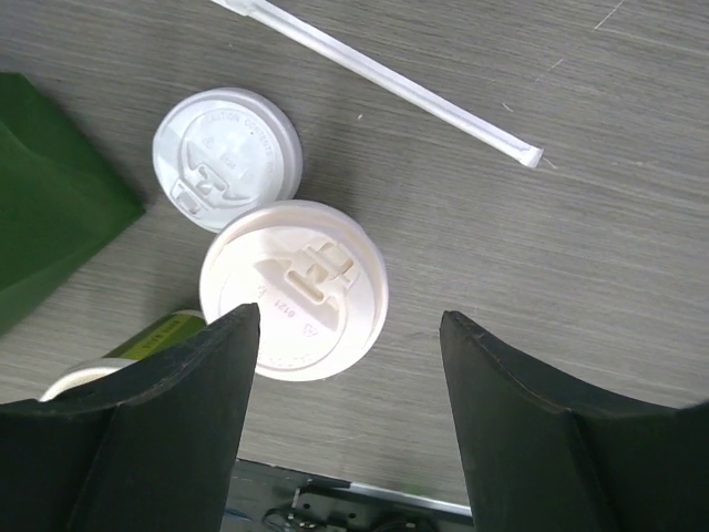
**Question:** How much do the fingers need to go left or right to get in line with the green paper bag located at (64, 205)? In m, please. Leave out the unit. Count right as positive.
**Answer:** -0.151

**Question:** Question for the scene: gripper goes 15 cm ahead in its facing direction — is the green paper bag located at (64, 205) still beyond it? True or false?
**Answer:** false

